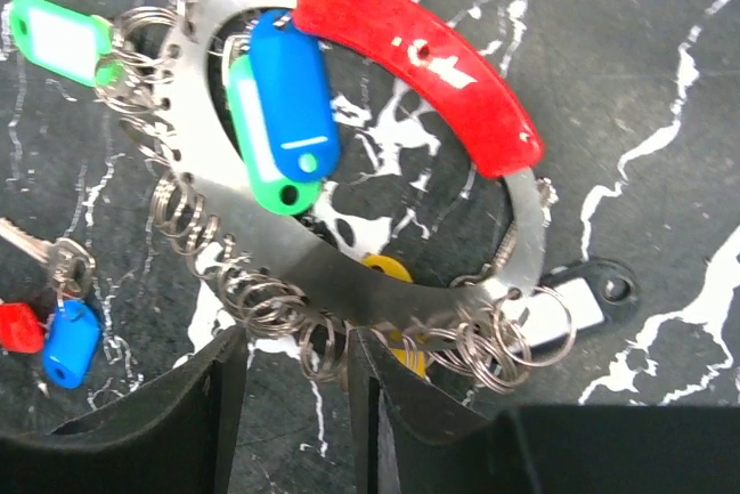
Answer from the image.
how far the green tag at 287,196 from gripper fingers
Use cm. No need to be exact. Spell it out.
four centimetres
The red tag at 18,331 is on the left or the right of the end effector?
left
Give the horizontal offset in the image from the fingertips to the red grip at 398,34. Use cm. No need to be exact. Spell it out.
right: three centimetres
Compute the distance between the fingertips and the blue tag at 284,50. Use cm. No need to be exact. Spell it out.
eight centimetres
